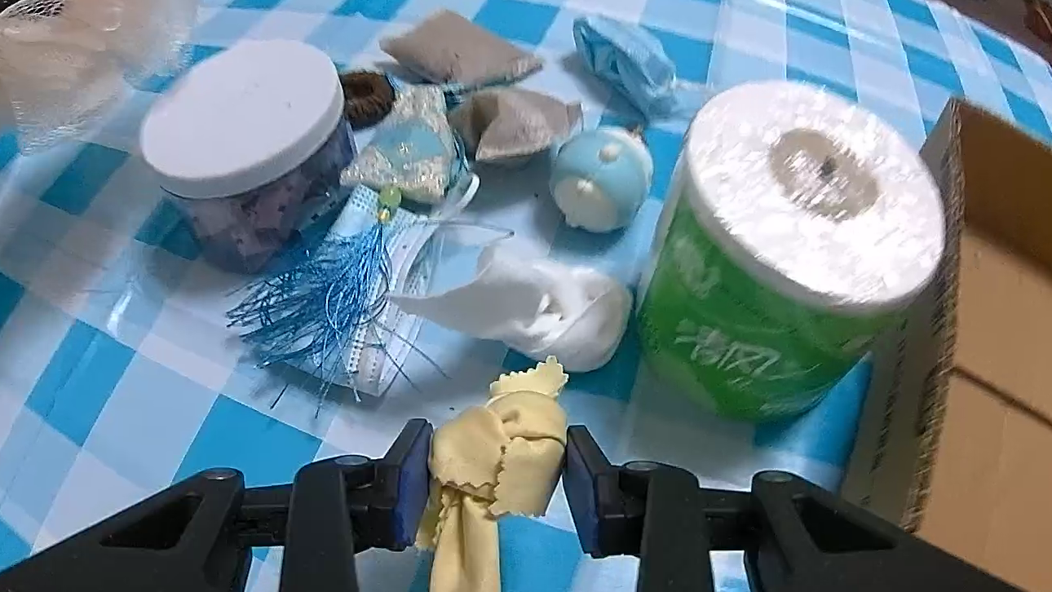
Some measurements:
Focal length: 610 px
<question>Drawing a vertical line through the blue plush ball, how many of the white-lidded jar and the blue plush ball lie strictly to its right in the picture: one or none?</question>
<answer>none</answer>
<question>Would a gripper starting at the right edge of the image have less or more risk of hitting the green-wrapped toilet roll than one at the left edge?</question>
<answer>more</answer>
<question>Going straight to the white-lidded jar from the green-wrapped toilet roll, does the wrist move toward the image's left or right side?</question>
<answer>left</answer>
